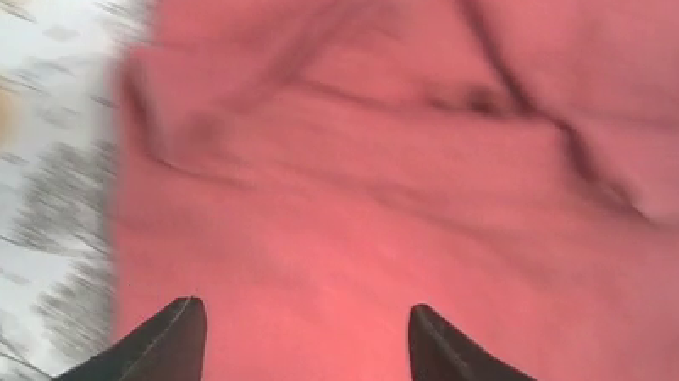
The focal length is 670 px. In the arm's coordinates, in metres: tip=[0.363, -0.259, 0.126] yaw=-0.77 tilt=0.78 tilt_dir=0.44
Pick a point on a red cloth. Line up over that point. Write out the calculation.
Red cloth: pixel (424, 80)
Where the gripper would land: (210, 243)
Gap right in the picture: about 0.082 m
Gap up in the picture: about 0.062 m
Picture right, in the arm's axes = (cos(yaw), sin(yaw)) = (cos(-0.77), sin(-0.77)) = (0.718, -0.696)
Picture up, in the arm's axes = (-sin(yaw), cos(yaw)) = (0.696, 0.718)
Move = gap right * picture right + gap up * picture up = 0.082 * (0.718, -0.696) + 0.062 * (0.696, 0.718) = (0.102, -0.013) m
Goal = tip + move = (0.363, -0.259) + (0.102, -0.013) = (0.465, -0.272) m
Distance to move = sqrt(0.102^2 + (-0.013)^2) = 0.103 m
Lined up already (within 0.02 m)? 0.103 >= 0.02, so no
